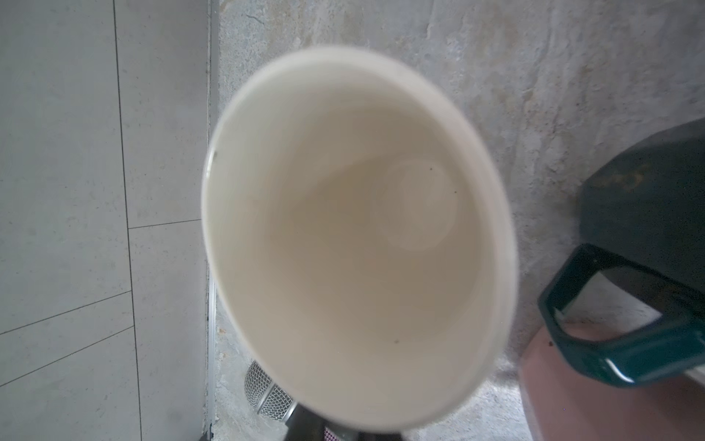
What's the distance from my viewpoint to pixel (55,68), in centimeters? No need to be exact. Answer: Roughly 17 centimetres
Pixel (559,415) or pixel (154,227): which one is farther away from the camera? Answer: Pixel (154,227)
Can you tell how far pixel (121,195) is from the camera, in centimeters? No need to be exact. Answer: Roughly 23 centimetres
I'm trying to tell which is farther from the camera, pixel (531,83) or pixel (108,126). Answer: Pixel (108,126)
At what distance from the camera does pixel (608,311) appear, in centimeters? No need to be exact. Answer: Roughly 16 centimetres
